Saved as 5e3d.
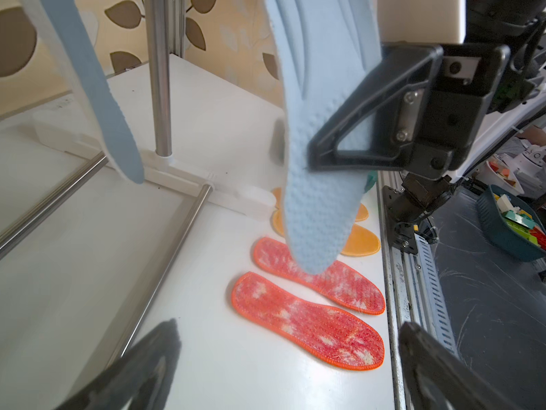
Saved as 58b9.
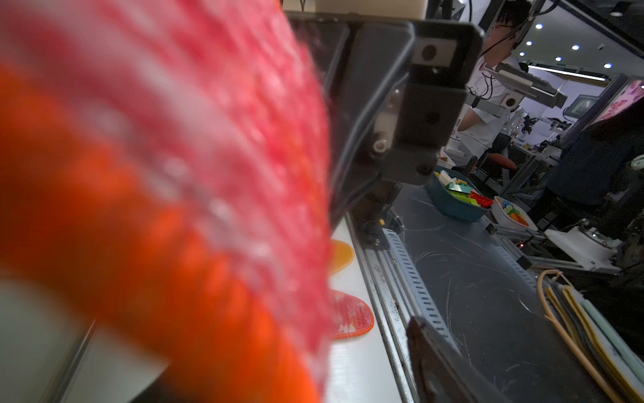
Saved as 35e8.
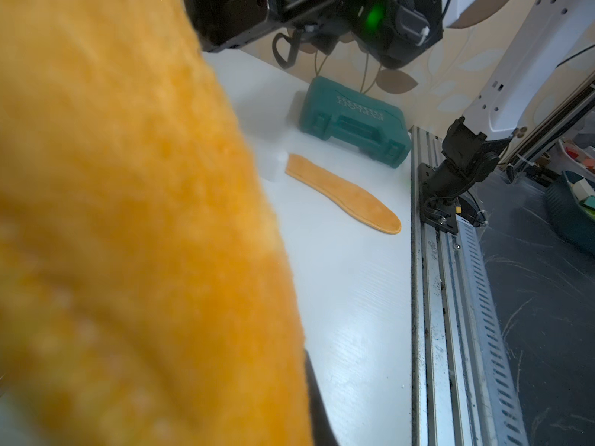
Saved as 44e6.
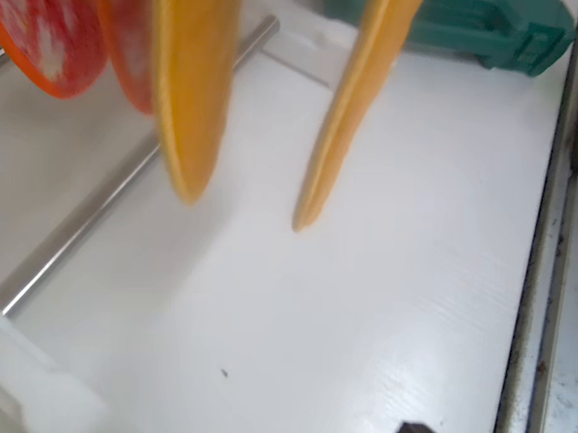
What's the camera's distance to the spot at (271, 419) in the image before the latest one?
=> Around 6.1 centimetres
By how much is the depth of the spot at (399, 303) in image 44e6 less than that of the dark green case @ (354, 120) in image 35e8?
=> 20.0 centimetres
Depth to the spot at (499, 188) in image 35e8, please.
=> Around 65.3 centimetres
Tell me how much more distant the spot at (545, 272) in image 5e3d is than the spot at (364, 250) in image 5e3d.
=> Around 12.3 centimetres
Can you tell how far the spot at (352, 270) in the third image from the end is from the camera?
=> Around 42.6 centimetres
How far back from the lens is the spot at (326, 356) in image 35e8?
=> Around 26.8 centimetres
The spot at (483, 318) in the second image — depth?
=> Around 42.9 centimetres
